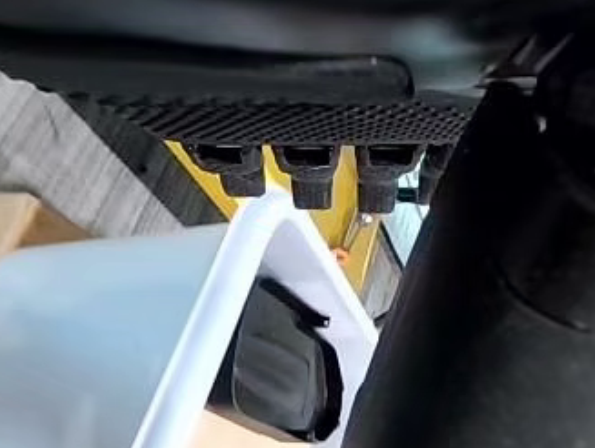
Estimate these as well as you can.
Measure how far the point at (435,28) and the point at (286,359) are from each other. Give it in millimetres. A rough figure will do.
It comes to 500 mm.

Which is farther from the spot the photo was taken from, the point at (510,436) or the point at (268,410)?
I'd go with the point at (268,410).

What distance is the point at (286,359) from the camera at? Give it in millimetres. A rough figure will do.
About 530 mm.

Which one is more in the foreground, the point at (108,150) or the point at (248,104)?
The point at (248,104) is nearer.

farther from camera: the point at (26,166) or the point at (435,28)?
The point at (26,166) is deeper.

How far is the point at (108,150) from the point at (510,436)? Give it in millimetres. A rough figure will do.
They're about 817 mm apart.

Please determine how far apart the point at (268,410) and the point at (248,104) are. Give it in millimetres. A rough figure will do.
~463 mm

